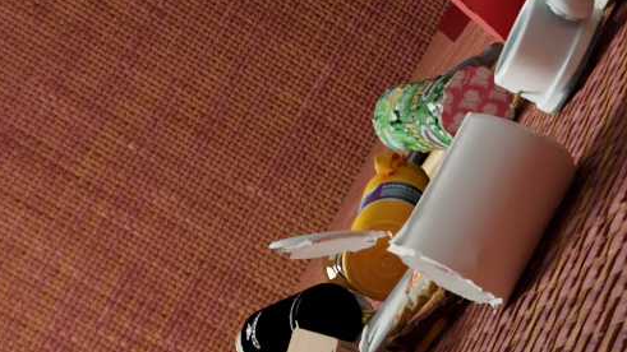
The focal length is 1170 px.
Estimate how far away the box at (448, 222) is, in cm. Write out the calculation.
Opposite edges: (273, 243), (507, 299)
True span across the view ≈ 14.0 cm
Apparent span = sqrt((507 - 273)^2 + (299 - 243)^2) = 241 px
Distance from the camera = focal length * true span / apparent span = 1170 * 14.0 / 241 = 68.0 cm
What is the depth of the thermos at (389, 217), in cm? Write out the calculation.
Opposite edges: (406, 154), (357, 293)
True span across the view ≈ 14.2 cm
Apparent span = sqrt((406 - 357)^2 + (293 - 154)^2) = 147 px
Distance from the camera = focal length * true span / apparent span = 1170 * 14.2 / 147 = 113.0 cm
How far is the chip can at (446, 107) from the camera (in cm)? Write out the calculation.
Opposite edges: (375, 133), (512, 94)
True span across the view ≈ 13.6 cm
Apparent span = sqrt((512 - 375)^2 + (133 - 94)^2) = 142 px
Distance from the camera = focal length * true span / apparent span = 1170 * 13.6 / 142 = 112.1 cm
